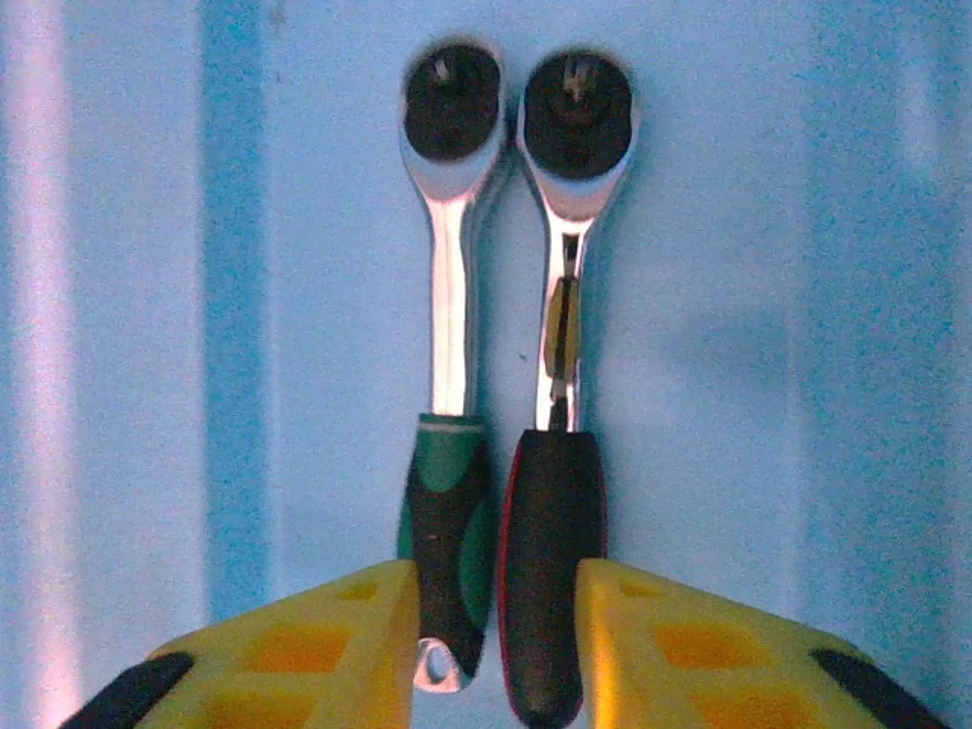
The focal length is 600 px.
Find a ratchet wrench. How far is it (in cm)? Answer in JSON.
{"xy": [453, 135], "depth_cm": 13.4}
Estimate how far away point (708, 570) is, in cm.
13.4
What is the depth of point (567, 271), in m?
0.131
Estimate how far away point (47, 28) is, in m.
0.196
